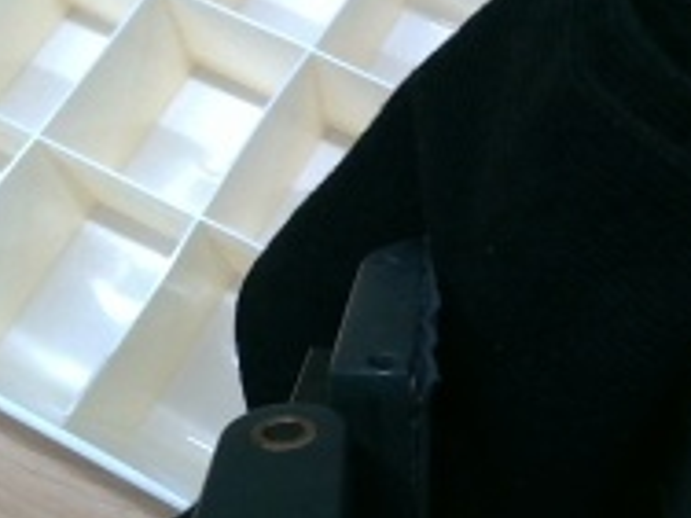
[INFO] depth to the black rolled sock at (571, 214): 7.5 cm
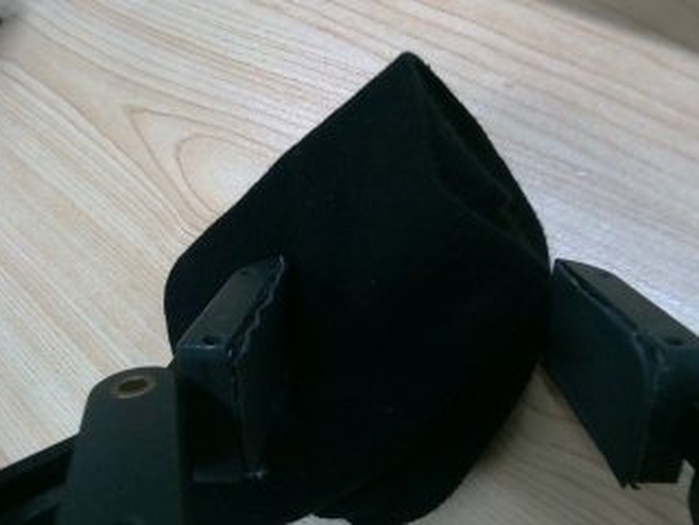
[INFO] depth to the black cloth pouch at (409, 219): 8.3 cm
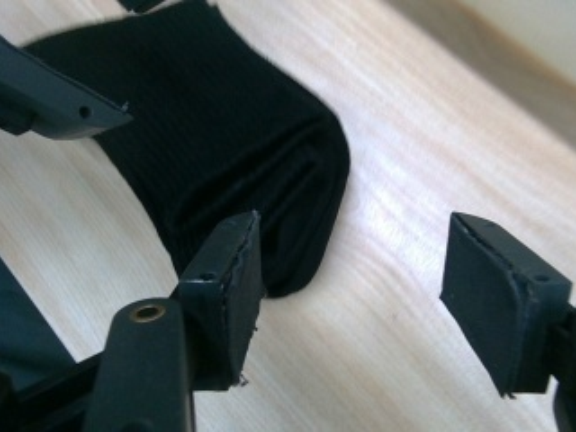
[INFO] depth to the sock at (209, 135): 18.2 cm
